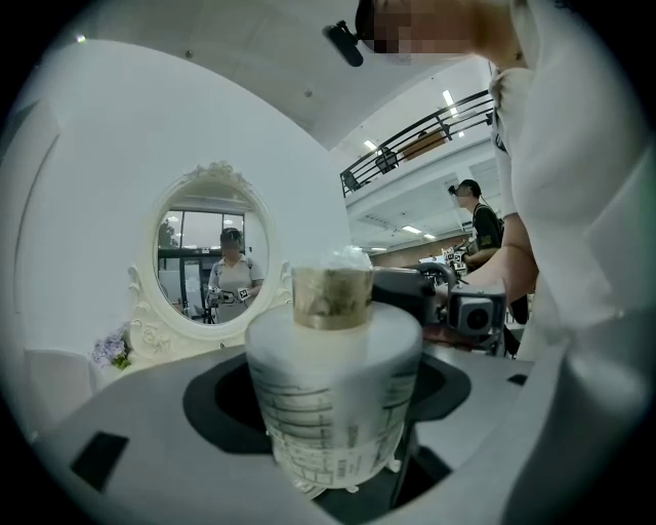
measured depth of the surface at column 227, row 132:
0.55 meters
camera-to-surface at column 401, row 205 distance:
3.03 meters
the surface at column 244, row 308 depth estimate:
0.56 meters
3D distance between the surface at column 244, row 308 and the surface at column 377, row 204:
3.07 meters
measured distance the surface at column 396, row 157 to the surface at column 425, row 213:
1.59 meters
